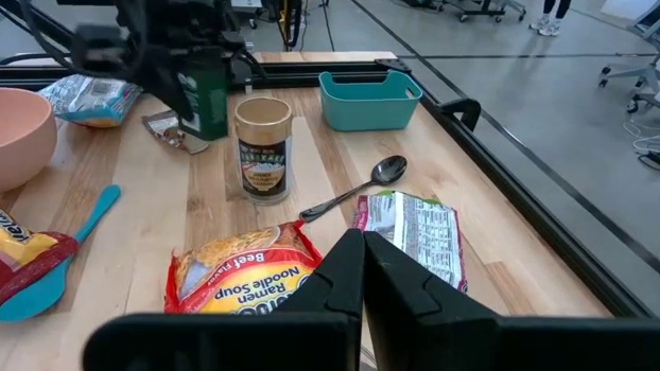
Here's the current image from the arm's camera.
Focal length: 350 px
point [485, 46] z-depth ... 382.0 cm.
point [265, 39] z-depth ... 336.8 cm.
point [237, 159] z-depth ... 47.0 cm.
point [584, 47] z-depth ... 404.7 cm.
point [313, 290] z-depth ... 6.6 cm.
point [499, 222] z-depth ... 42.2 cm.
